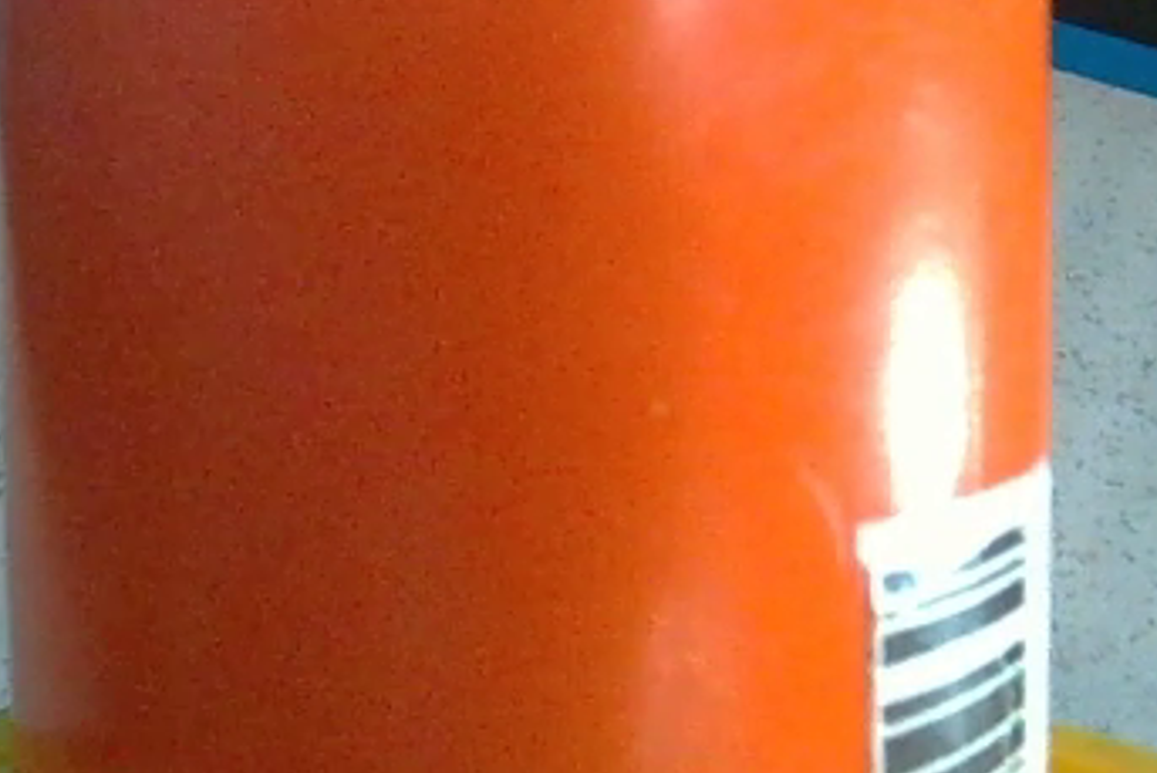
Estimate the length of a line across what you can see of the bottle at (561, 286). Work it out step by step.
Real span ≈ 4.6 cm
Edge pixels: (11, 286), (1047, 286)
Span in pixels = 1047 - 11 = 1036 px
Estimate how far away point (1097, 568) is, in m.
0.35
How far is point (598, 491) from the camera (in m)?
0.05
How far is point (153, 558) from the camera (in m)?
0.05
